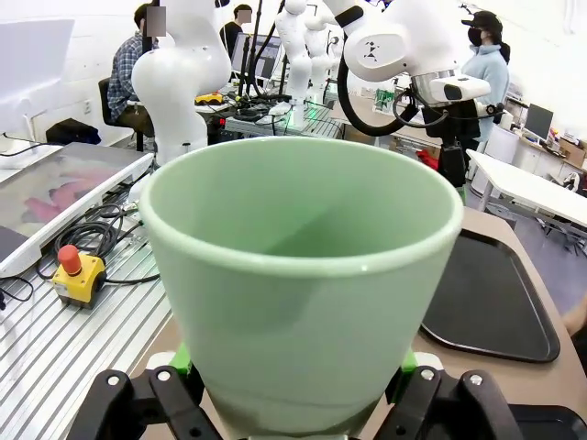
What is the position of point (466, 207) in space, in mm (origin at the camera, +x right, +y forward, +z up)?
(446, 781, 53)

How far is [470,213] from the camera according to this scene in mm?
757

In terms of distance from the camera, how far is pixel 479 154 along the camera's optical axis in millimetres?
1487

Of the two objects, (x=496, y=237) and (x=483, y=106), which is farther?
(x=496, y=237)

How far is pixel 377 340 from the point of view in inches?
2.62

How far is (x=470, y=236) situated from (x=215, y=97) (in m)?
1.551

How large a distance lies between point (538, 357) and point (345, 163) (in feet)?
1.486

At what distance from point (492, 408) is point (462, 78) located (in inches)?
18.82

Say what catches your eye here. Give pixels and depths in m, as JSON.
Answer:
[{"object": "tumbler", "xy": [303, 276], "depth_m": 0.053}]

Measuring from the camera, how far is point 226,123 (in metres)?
1.682

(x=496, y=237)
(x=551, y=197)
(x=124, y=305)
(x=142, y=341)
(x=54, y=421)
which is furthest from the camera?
(x=551, y=197)

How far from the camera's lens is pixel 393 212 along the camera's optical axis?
0.347ft

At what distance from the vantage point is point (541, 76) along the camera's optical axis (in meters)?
3.401

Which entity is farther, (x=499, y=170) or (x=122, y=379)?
(x=499, y=170)

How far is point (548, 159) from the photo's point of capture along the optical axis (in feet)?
9.925

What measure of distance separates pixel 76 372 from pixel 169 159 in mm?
437

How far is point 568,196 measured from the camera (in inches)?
49.53

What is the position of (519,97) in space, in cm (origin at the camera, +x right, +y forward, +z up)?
(324.0, 372.3, 188.0)
